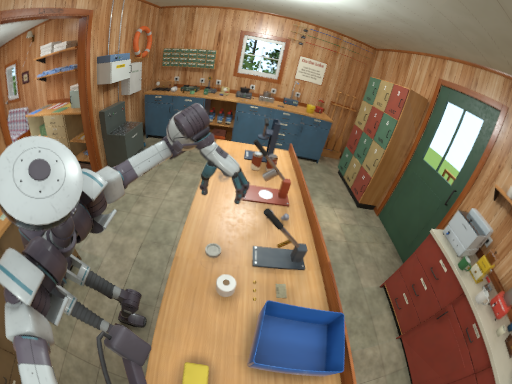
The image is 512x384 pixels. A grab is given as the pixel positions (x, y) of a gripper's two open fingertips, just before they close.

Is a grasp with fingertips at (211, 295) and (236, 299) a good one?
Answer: No

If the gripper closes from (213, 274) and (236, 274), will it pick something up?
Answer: No

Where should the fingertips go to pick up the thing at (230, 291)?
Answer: [[213, 285], [237, 288]]

